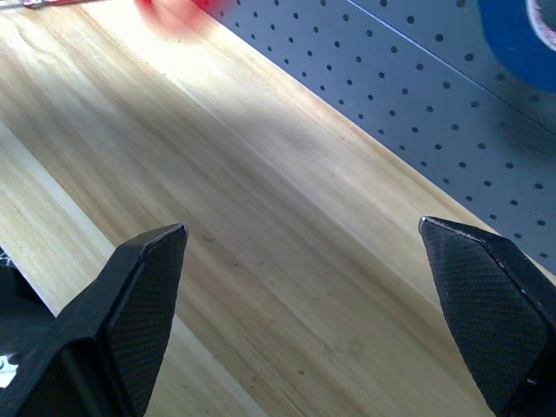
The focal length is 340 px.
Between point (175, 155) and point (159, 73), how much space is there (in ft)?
0.33

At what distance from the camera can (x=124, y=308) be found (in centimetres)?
6.3

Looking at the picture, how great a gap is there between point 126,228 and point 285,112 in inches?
7.08

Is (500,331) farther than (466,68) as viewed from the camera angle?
No

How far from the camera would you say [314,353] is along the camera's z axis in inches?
9.05

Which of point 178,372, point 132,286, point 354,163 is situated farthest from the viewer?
point 354,163

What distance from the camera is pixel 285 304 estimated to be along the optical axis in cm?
24.3

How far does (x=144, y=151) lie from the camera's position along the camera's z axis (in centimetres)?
28.9

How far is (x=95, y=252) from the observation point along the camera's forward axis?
245 mm

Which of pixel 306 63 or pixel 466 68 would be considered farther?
pixel 306 63

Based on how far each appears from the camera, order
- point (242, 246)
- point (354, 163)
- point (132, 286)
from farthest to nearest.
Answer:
point (354, 163)
point (242, 246)
point (132, 286)

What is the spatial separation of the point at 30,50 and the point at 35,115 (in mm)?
86

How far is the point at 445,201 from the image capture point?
30.2 cm

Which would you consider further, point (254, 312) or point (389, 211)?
point (389, 211)

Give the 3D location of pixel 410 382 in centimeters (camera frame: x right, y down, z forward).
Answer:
(9.4, 11.8, 22.7)

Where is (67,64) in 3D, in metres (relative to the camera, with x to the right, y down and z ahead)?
(-0.198, -0.140, 0.324)

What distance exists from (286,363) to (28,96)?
0.32 metres

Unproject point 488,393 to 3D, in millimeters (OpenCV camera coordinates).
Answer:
(46, 40, 72)

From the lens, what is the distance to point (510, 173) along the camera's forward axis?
278 mm

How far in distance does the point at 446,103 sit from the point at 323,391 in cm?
24.4

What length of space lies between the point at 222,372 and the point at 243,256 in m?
0.08

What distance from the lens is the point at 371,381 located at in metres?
0.23

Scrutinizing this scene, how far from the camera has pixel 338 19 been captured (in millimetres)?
304
